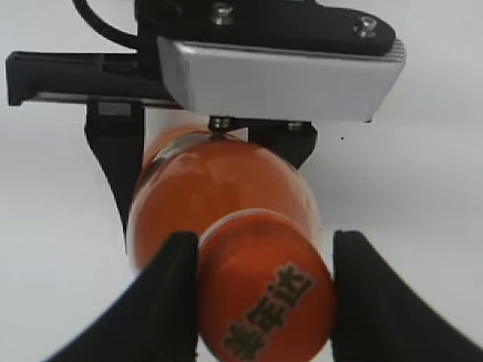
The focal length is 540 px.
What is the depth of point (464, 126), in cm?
38.2
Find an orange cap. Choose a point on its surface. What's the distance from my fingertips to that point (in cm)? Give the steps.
Where the fingertips would meet: pixel (267, 275), depth ≈ 12.1 cm
Orange cap: pixel (266, 288), depth ≈ 10.6 cm
Ahead = object depth − fingertip depth = 10.6 − 12.1 = -1.5 cm
Right of the fingertips ≈ 0.0 cm
Down from the fingertips ≈ -0.1 cm
Total distance = √(ahead² + right² + down²) = √((-1.5)² + 0.0² + (-0.1)²) = 1.5 cm
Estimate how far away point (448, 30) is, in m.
0.374
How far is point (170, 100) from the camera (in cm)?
23.0
